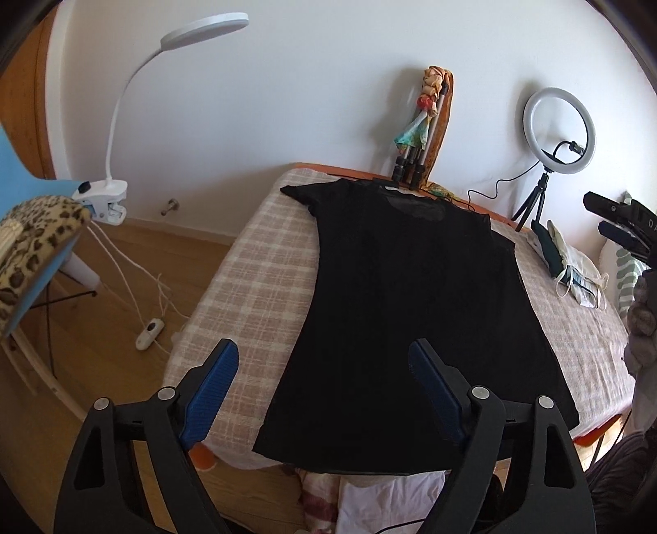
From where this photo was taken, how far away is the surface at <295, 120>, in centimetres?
Roughly 56.5 cm from the viewpoint.
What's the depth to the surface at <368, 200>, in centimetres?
47.0 cm from the camera.
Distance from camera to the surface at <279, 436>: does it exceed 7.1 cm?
Yes.
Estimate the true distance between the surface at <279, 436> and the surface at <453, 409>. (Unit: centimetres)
Best guess: 15.4 cm.
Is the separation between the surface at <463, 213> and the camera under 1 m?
Yes.
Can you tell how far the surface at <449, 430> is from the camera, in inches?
2.5 in or so.
